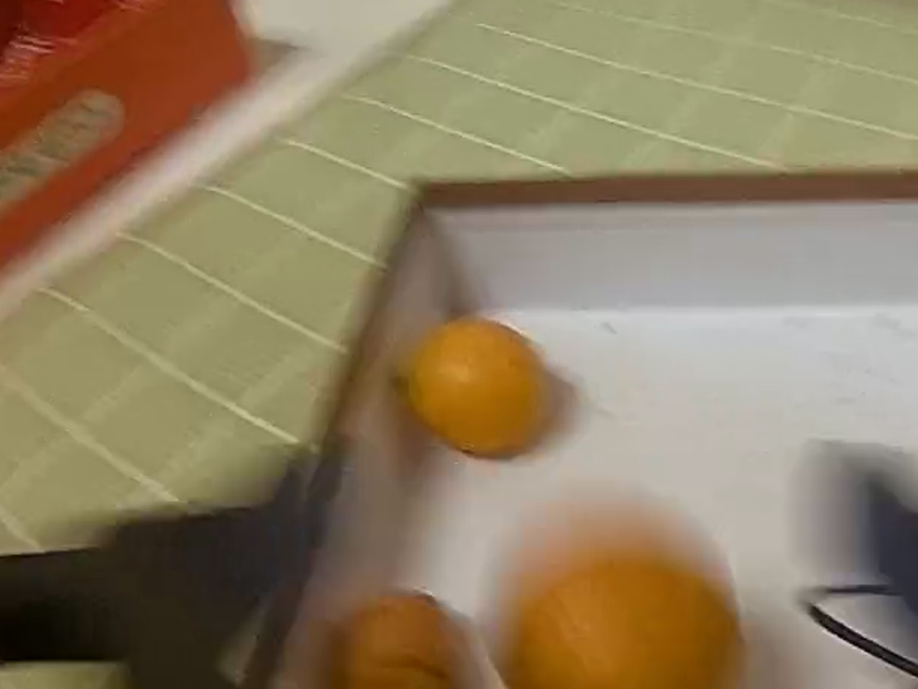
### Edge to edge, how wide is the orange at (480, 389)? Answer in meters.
0.036

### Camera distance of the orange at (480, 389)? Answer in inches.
10.3

